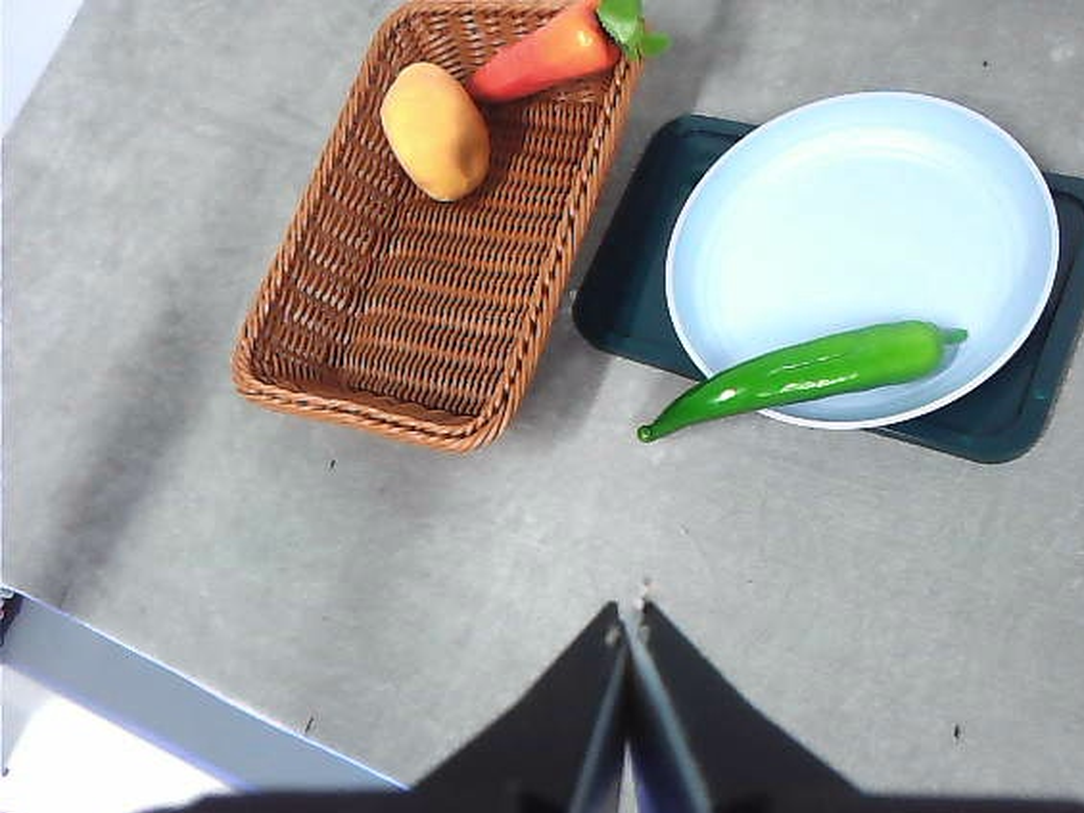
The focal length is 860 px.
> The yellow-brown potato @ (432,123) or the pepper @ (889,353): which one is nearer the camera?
pepper
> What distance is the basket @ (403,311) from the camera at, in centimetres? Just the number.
54.8
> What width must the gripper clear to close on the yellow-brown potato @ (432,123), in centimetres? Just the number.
5.5
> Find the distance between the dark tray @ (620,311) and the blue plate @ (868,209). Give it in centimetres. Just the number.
15.0
